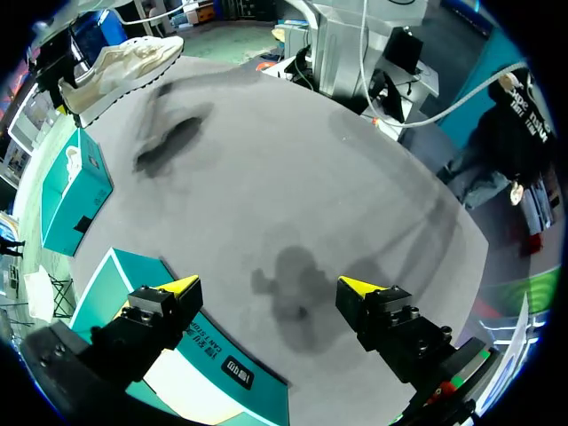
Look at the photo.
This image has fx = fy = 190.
The distance from the camera to the surface at (335,347) is 27.3 cm.
The scene depth at the surface at (286,266) is 32.9 cm.
The range from the camera to the surface at (263,115) is 45.0 cm.
The surface at (206,205) appears at a camera distance of 37.0 cm.
The scene depth at the surface at (232,241) is 34.5 cm.
The scene depth at the surface at (288,140) is 41.9 cm.
